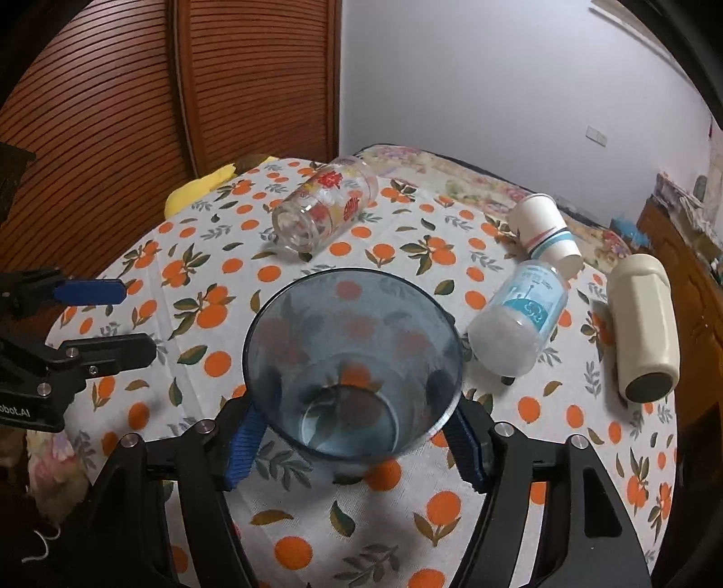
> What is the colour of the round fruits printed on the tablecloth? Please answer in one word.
Orange
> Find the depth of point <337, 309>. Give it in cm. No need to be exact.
11 cm
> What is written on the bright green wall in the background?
The wall in the background is not bright green but pale whitish, and no writing is visible on it.
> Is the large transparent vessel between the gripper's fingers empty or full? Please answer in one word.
Empty
